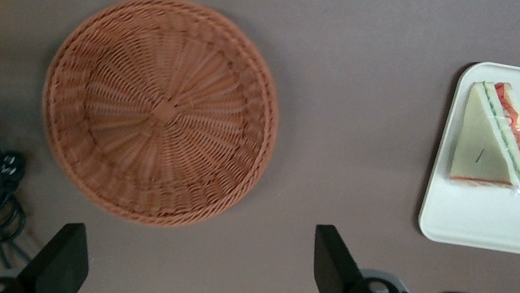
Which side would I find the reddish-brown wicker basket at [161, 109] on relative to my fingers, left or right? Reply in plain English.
left
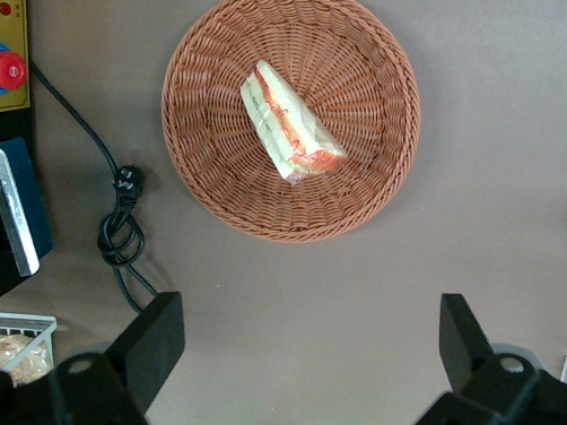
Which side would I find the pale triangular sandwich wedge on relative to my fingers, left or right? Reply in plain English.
left
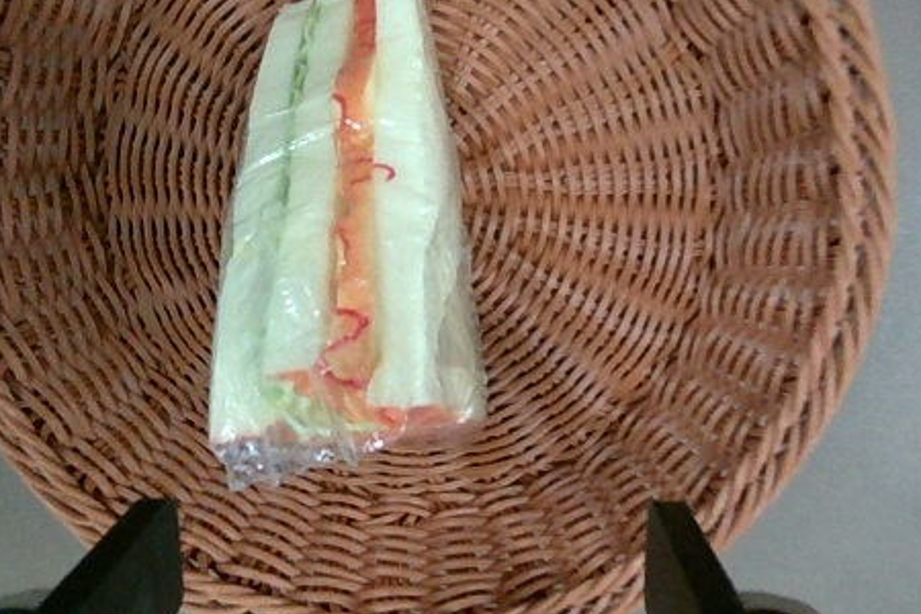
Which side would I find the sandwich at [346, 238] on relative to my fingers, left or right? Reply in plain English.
left
